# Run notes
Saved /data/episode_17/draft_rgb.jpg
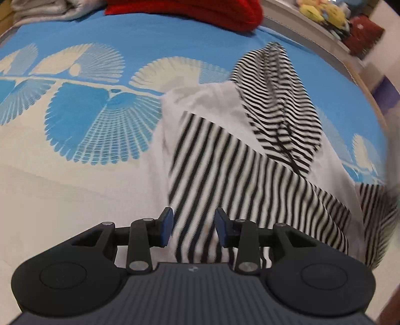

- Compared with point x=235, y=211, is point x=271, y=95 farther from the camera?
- Yes.
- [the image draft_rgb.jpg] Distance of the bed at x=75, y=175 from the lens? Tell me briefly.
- Around 8.9 inches.
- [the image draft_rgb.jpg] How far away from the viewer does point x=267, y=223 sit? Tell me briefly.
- About 9.7 inches from the camera.
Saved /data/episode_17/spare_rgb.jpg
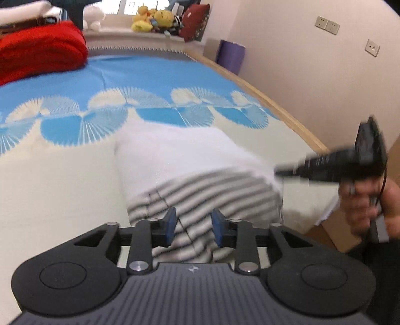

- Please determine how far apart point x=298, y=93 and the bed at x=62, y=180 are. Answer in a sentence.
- It's about 51.5 inches.
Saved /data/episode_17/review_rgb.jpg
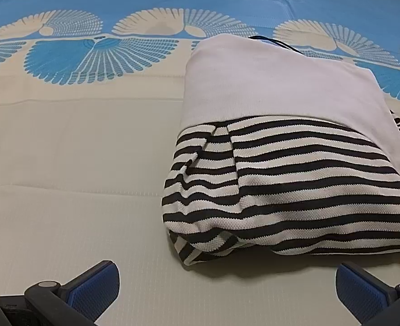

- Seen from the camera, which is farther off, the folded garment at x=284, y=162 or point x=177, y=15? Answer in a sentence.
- My answer is point x=177, y=15.
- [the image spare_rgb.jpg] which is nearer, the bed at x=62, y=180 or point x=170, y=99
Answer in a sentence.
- The bed at x=62, y=180 is closest.
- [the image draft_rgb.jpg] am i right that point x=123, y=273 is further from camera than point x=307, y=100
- No.
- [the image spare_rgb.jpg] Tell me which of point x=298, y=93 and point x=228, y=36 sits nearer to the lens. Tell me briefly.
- Point x=298, y=93, I think.
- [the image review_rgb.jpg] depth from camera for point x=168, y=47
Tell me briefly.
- Roughly 21.8 inches from the viewpoint.
